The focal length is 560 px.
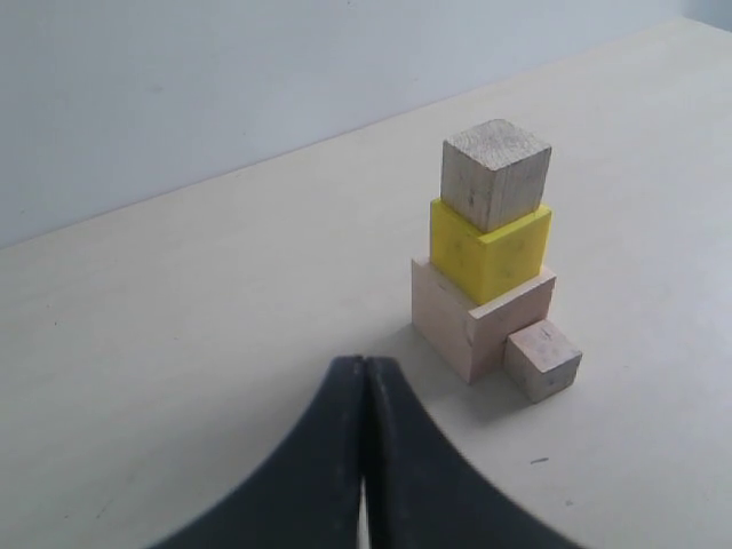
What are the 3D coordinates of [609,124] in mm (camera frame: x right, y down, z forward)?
(294, -150, 681)

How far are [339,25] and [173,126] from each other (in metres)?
0.202

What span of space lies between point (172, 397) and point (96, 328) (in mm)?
107

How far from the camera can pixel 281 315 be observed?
1.566ft

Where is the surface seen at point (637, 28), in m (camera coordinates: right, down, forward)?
(0.412, -0.333, 0.856)

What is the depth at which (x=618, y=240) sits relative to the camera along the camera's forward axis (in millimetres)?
527

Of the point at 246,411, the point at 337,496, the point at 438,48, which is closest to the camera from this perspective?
the point at 337,496

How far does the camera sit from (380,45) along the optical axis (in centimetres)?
63.8

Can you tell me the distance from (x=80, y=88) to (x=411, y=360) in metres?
0.375

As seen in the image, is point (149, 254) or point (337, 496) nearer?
point (337, 496)

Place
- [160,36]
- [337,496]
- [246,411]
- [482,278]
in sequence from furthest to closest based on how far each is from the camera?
[160,36], [246,411], [482,278], [337,496]

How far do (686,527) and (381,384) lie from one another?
0.333 meters

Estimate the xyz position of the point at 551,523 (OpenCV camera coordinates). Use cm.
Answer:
(11.3, 16.5, 34.3)

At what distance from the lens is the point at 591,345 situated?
439 mm

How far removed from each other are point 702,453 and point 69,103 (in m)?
0.567

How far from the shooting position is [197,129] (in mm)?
585

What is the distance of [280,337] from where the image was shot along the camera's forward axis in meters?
0.458

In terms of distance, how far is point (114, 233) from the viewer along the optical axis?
567 mm

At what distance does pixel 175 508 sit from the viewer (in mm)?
360

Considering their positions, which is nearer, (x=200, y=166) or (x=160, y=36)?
(x=160, y=36)

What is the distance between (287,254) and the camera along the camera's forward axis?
533 mm

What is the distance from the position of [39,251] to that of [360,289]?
0.319 metres
